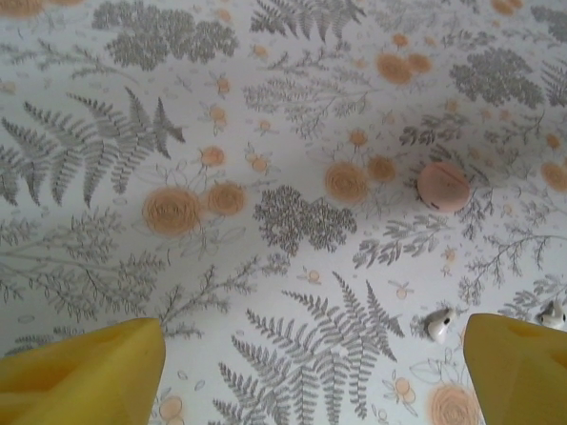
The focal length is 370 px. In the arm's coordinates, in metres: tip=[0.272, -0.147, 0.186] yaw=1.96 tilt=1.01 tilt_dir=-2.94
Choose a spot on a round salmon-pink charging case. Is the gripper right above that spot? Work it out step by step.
Round salmon-pink charging case: at (442, 187)
Spot straight below the gripper: (237, 382)
Error right in the picture ~ 0.166 m
Error up in the picture ~ 0.158 m
Picture right, in the arm's axes = (cos(yaw), sin(yaw)) = (cos(1.96), sin(1.96)) = (-0.379, 0.925)
Picture up, in the arm's axes = (-sin(yaw), cos(yaw)) = (-0.925, -0.379)
Move = error right * picture right + error up * picture up = 0.166 * (-0.379, 0.925) + 0.158 * (-0.925, -0.379) = (-0.209, 0.094) m
New position = tip + move = (0.272, -0.147) + (-0.209, 0.094) = (0.063, -0.053) m
Length of the move = sqrt((-0.209)**2 + 0.094**2) = 0.229 m
Lined up (within 0.02 m)? 0.229 >= 0.02, so no
